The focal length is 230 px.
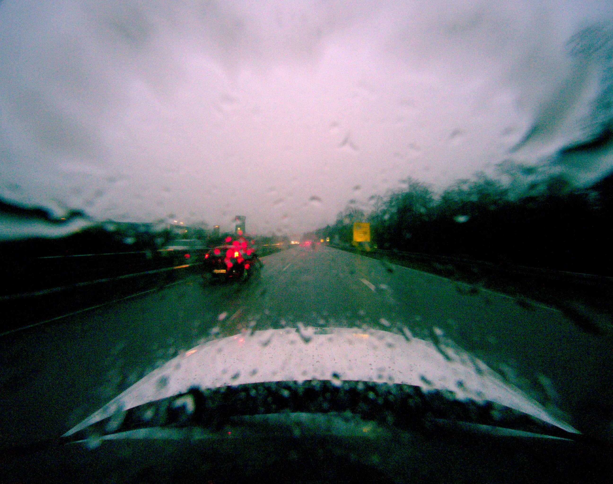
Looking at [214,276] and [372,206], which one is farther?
[372,206]

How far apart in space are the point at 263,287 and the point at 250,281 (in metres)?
1.84

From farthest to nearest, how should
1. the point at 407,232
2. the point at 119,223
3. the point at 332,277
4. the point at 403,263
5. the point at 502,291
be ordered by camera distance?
the point at 119,223, the point at 407,232, the point at 403,263, the point at 332,277, the point at 502,291

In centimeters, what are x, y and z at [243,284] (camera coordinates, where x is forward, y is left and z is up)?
(791, 234, -151)

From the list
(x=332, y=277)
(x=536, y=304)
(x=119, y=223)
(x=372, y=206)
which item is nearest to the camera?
(x=536, y=304)

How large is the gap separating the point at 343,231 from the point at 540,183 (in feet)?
99.8

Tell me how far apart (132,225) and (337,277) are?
56.5m

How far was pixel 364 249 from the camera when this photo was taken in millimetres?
42209

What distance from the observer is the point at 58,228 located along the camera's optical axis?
20.2 meters

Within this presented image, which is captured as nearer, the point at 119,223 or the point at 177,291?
the point at 177,291

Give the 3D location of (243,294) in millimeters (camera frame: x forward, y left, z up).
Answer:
(6762, 1981, -1556)

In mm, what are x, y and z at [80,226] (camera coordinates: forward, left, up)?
(20898, 20960, 1296)

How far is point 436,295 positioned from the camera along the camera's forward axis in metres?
6.57

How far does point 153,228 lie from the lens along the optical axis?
2250 inches

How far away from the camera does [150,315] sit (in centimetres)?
491

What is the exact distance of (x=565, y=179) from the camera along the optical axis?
26697 mm

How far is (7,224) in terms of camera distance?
15.7m

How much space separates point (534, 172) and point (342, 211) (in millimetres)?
29559

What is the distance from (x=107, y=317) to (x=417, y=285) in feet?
28.2

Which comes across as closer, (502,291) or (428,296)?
(428,296)

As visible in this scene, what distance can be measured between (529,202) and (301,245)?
5434 centimetres

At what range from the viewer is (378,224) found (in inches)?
1641

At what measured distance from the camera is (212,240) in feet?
24.0
